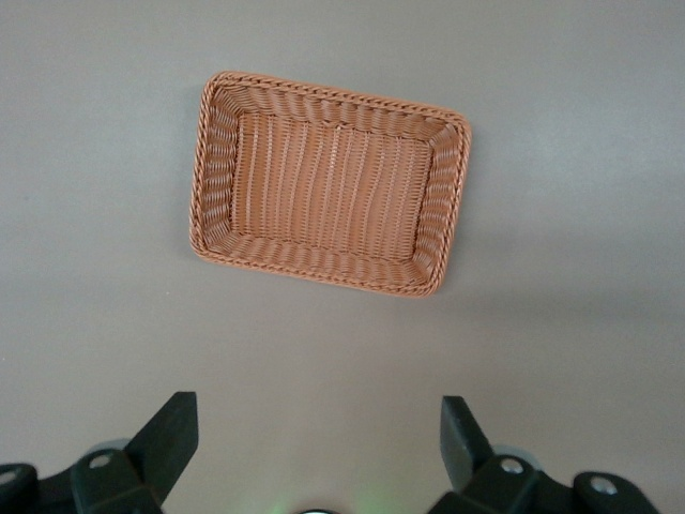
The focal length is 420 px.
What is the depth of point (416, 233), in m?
0.60
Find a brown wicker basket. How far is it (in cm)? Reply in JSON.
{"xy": [324, 184], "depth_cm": 59.0}
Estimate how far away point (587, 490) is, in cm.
9.4
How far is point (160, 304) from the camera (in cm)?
63.1
